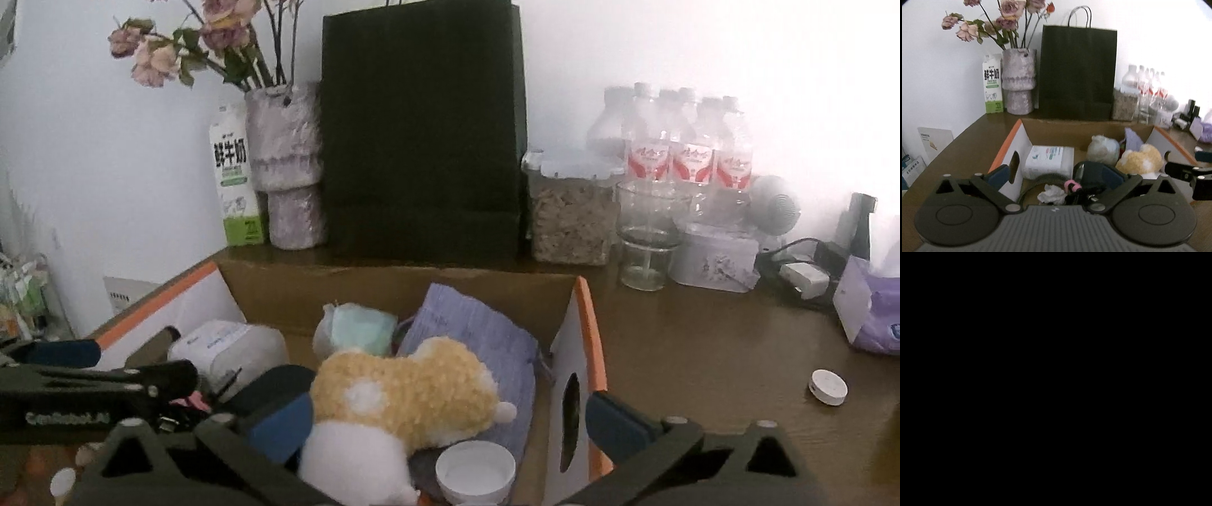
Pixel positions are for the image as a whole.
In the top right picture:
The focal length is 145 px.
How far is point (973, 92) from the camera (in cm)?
60.8
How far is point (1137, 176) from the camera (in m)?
0.09
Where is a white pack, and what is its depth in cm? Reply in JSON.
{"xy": [1050, 161], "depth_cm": 22.1}
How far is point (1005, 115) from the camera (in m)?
0.52
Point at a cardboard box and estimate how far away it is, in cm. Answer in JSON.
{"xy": [1025, 135], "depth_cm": 30.7}
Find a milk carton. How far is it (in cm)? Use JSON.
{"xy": [992, 83], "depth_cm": 49.3}
